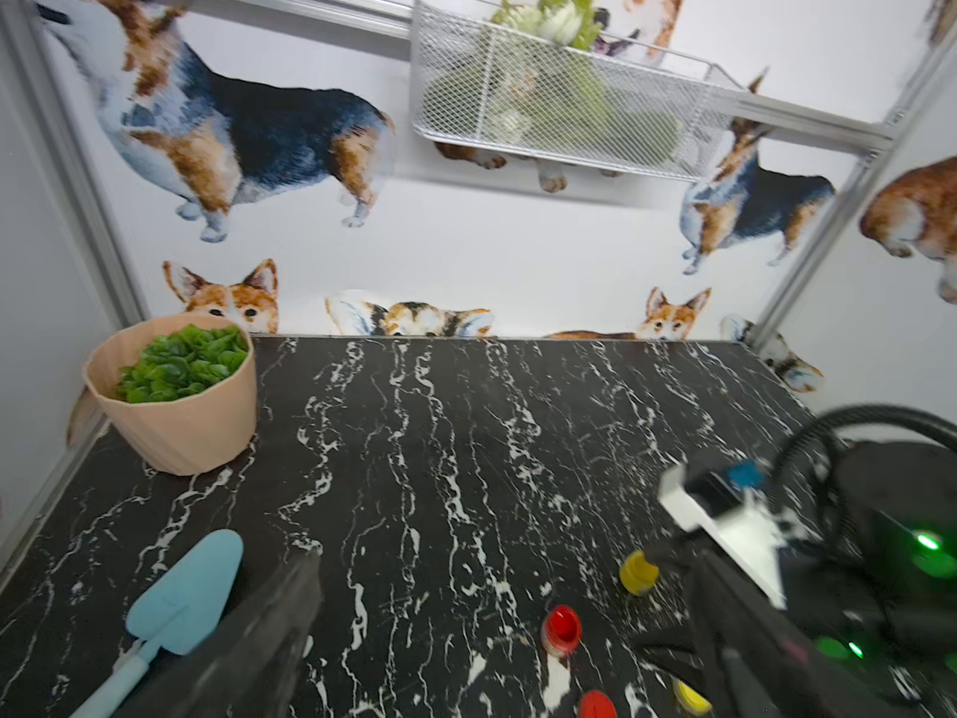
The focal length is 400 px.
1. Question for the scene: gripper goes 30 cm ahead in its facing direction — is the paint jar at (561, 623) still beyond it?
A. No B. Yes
A
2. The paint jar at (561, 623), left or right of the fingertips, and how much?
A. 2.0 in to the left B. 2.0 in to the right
B
